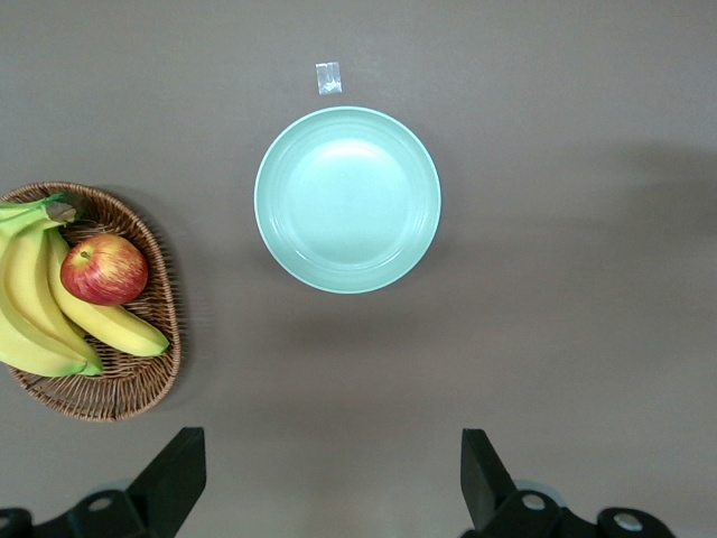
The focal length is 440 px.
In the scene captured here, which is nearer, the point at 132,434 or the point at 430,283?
the point at 430,283

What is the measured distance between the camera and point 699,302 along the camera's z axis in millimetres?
519

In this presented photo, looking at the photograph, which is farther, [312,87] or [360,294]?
[360,294]

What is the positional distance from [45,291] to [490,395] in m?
0.52

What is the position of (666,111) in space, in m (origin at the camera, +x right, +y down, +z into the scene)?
(0.328, -0.175, 0.464)

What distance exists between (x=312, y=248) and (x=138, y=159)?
21.1 cm

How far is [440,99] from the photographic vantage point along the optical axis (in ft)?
1.50

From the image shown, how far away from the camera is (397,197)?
478 millimetres

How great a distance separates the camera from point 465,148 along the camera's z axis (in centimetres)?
47.1

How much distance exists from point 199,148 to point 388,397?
1.201ft

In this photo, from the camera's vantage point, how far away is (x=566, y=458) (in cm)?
57.2

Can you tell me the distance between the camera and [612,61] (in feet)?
1.48

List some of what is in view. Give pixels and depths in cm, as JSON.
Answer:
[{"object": "small pale scrap", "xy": [327, 76], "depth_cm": 45.2}]

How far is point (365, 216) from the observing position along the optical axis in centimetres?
48.3

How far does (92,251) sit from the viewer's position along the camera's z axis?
42.6 cm

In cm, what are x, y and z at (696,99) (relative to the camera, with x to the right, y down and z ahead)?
(35.7, -18.7, 46.1)

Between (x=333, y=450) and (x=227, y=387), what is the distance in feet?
0.52
